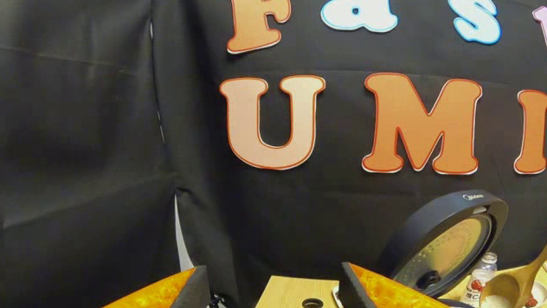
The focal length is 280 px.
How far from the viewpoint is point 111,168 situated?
67.3 centimetres

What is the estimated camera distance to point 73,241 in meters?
0.495

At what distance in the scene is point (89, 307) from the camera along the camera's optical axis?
0.481 meters

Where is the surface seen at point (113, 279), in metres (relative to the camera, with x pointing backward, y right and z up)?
(-0.596, -0.438, -0.391)

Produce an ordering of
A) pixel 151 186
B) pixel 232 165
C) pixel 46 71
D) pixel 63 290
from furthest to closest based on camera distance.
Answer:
pixel 232 165 → pixel 151 186 → pixel 46 71 → pixel 63 290

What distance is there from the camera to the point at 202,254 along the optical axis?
1001 millimetres

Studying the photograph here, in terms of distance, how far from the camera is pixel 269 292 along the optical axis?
2.382 feet

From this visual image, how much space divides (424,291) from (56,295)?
29.64 inches

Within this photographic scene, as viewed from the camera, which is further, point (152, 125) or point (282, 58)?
point (152, 125)

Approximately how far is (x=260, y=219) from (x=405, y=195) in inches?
19.03

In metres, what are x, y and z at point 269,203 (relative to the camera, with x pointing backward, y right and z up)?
(-0.892, -0.013, -0.185)

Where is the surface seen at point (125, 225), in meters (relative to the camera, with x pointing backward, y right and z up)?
(-0.691, -0.424, -0.233)

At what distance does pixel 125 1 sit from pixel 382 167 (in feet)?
3.481

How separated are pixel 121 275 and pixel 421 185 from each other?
925mm

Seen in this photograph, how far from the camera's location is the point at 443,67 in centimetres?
68.1

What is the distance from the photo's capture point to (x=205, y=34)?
86.4 centimetres

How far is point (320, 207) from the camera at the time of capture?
0.836m

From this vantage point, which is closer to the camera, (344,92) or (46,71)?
(46,71)

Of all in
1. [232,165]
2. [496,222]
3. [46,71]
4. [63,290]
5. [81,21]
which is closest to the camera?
[496,222]

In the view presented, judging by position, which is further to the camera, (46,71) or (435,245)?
(46,71)

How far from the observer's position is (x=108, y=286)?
569 mm

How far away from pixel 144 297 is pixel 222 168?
2.835 feet

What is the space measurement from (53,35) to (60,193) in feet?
1.449
